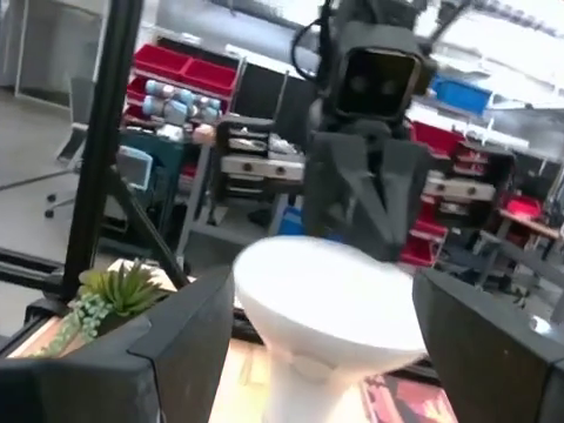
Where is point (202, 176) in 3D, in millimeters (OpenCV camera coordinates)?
(-515, -225, 2484)

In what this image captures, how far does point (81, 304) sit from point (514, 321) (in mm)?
573

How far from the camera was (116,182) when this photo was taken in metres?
0.589

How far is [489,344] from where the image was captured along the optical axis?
0.071 metres

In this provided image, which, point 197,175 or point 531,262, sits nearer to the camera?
point 197,175

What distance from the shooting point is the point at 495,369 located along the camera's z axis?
0.228 ft

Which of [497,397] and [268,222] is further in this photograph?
[268,222]

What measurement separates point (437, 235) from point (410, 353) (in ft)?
11.441

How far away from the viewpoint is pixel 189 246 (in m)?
2.497

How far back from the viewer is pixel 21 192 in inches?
118.72

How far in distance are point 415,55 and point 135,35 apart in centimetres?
45.4

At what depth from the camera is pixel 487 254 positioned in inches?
142.46

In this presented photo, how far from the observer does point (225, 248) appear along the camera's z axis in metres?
2.612

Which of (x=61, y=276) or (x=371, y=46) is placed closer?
(x=371, y=46)

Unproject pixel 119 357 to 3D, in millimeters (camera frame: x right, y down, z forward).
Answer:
(-24, 22, 57)

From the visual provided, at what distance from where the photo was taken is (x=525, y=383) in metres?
0.062

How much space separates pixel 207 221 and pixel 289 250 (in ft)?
8.116
